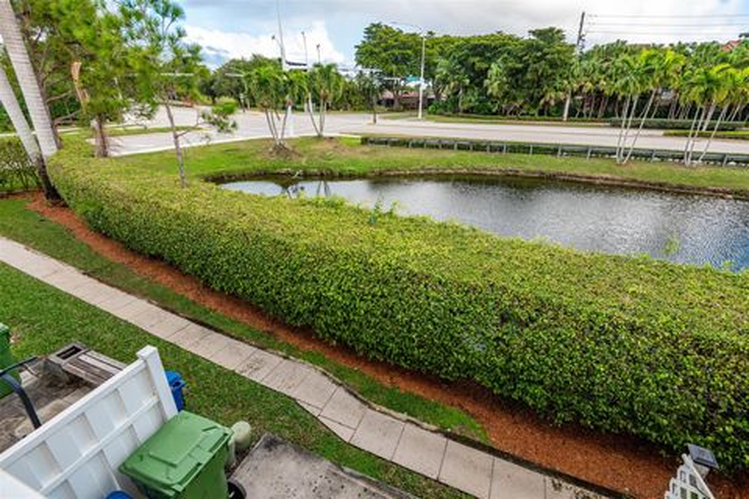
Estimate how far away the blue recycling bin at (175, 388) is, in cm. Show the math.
Opposite edges: (170, 370), (183, 410)
Actual size ~ 40.8 cm
Size in the image = sqrt((183 - 170)**2 + (410 - 370)**2) = 42 px
Focal length ~ 360 px
Distance = focal length * actual size / size in the image = 360 * 40.8 / 42 = 349.7 cm
